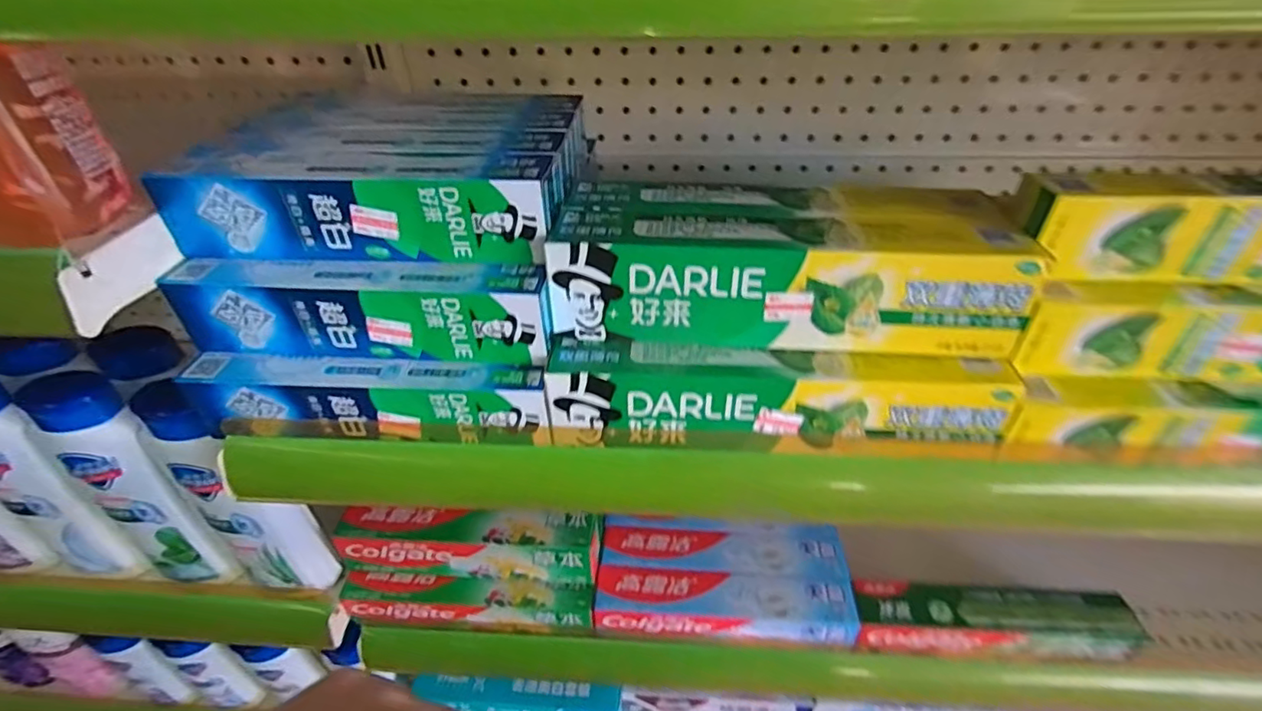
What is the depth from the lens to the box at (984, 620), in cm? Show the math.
Edges: (858, 614), (1145, 629)
Actual size across the line of sight ~ 22.6 cm
Size in pixels = sqrt((1145 - 858)**2 + (629 - 614)**2) = 287 px
Focal length ~ 560 px
Distance = focal length * actual size / size in pixels = 560 * 22.6 / 287 = 44.1 cm
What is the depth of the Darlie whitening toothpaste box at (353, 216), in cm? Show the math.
Edges: (143, 187), (563, 190)
Actual size across the line of sight ~ 21.9 cm
Size in pixels = sqrt((563 - 143)**2 + (190 - 187)**2) = 420 px
Distance = focal length * actual size / size in pixels = 560 * 21.9 / 420 = 29.2 cm
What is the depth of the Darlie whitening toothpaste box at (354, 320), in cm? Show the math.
Edges: (167, 303), (548, 315)
Actual size across the line of sight ~ 20.5 cm
Size in pixels = sqrt((548 - 167)**2 + (315 - 303)**2) = 381 px
Distance = focal length * actual size / size in pixels = 560 * 20.5 / 381 = 30.1 cm
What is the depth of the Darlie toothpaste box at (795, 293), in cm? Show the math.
Edges: (545, 271), (1039, 290)
Actual size across the line of sight ~ 26.0 cm
Size in pixels = sqrt((1039 - 545)**2 + (290 - 271)**2) = 494 px
Distance = focal length * actual size / size in pixels = 560 * 26.0 / 494 = 29.5 cm
